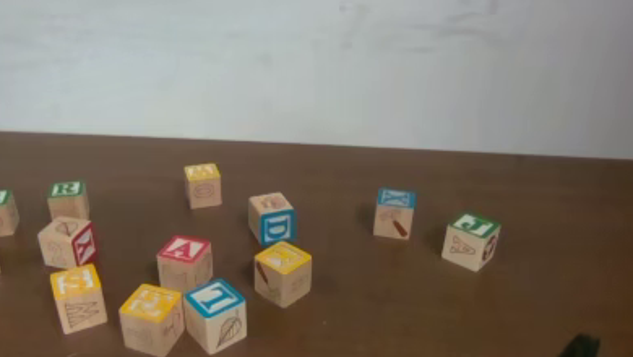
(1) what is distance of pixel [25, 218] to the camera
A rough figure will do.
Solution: Roughly 46 cm
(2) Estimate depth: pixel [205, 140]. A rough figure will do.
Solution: Roughly 65 cm
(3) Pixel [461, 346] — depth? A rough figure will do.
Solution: Roughly 35 cm
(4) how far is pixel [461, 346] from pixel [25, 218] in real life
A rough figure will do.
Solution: Roughly 39 cm
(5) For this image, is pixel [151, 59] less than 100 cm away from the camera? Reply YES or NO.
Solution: YES
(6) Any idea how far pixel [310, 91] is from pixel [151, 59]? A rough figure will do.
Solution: Roughly 19 cm
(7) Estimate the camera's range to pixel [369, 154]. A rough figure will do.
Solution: Roughly 62 cm
